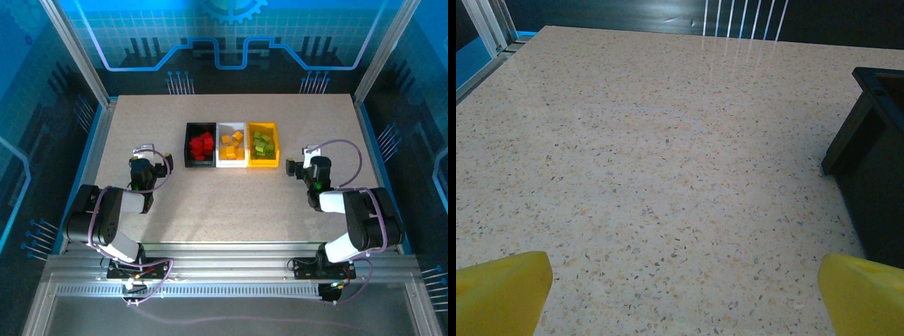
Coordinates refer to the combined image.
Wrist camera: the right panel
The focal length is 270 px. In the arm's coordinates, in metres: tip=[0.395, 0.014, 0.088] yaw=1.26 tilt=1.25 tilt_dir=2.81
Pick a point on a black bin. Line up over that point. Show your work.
Black bin: at (876, 176)
Where the gripper would land: (676, 328)
Error right in the image: about 0.127 m
Error up in the image: about 0.081 m
Image right, in the arm's axes = (cos(yaw), sin(yaw)) = (cos(1.26), sin(1.26)) = (0.306, 0.952)
Image up, in the arm's axes = (-sin(yaw), cos(yaw)) = (-0.952, 0.306)
Move = error right * image right + error up * image up = 0.127 * (0.306, 0.952) + 0.081 * (-0.952, 0.306) = (-0.038, 0.146) m
New position = tip + move = (0.395, 0.014) + (-0.038, 0.146) = (0.357, 0.160) m
Distance to move = sqrt((-0.038)^2 + 0.146^2) = 0.151 m
Lined up before moving (within 0.02 m)? 0.151 >= 0.02, so no
